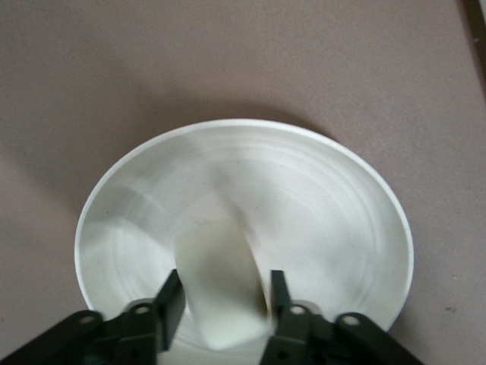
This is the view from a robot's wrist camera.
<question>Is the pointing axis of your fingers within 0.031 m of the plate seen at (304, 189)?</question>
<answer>No</answer>
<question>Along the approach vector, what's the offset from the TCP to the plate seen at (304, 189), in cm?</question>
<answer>0.8</answer>
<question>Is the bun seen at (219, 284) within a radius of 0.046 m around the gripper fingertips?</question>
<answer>Yes</answer>
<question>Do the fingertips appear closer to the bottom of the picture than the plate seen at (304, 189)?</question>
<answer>Yes</answer>
